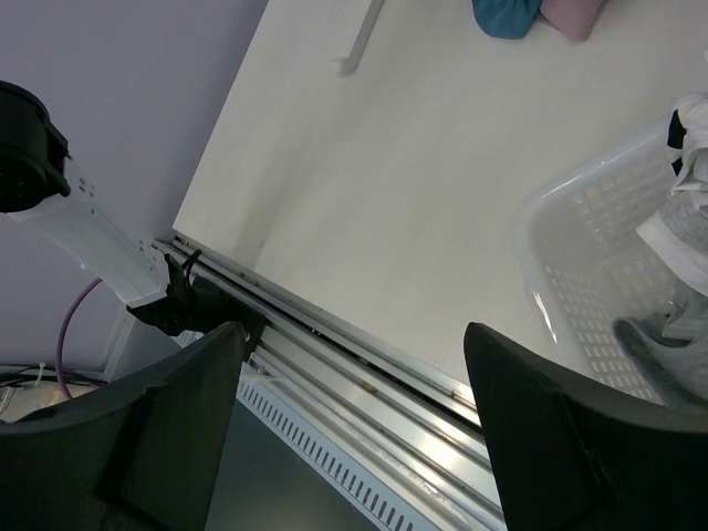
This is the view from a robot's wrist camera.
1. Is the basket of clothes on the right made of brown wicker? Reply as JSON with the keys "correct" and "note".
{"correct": false, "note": "The basket is white or translucent and looks like plastic, not brown wicker."}
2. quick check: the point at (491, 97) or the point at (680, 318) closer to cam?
the point at (680, 318)
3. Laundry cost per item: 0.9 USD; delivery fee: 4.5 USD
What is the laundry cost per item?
0.9 USD
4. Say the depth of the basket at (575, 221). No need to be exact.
323 mm
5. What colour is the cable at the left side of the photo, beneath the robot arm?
The cable that curves down there is purple.
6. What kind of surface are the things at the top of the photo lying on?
A plain, pale tabletop
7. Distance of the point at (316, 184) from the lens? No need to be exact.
620 mm
